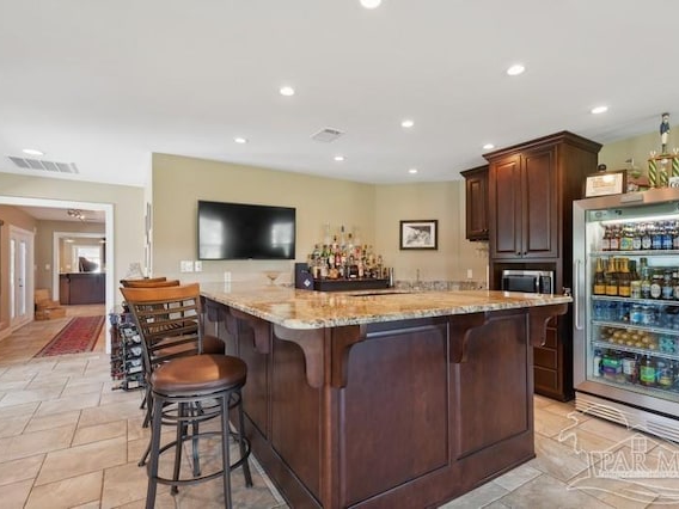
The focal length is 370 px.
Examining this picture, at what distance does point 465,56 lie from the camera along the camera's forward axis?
2120 mm

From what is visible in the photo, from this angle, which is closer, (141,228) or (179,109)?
(179,109)

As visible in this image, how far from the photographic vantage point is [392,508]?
177 centimetres

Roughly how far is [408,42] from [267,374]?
2036 mm

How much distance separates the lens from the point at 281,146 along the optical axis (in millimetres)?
3790

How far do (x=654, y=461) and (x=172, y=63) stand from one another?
388 cm

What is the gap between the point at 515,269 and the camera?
393 cm

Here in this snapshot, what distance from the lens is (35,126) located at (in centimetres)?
321

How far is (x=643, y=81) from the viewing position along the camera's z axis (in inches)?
94.2

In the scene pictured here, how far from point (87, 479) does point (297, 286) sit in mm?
2910

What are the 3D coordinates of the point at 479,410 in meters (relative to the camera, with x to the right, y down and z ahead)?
(0.80, 0.89, 2.11)

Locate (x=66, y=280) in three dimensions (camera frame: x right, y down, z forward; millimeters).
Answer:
(-8056, 757, 11207)

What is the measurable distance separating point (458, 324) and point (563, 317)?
2.03m

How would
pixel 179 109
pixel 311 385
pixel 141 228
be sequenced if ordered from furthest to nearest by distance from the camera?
1. pixel 141 228
2. pixel 179 109
3. pixel 311 385

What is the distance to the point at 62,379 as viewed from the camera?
4.10m

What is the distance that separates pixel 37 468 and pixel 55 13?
101 inches

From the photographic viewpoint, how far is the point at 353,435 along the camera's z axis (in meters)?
1.68

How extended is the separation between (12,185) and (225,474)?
5243 mm

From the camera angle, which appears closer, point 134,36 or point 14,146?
point 134,36

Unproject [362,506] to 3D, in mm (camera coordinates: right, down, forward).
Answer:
(108, 1144, 1694)

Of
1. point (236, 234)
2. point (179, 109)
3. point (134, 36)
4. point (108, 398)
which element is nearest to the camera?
point (134, 36)

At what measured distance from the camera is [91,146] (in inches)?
149
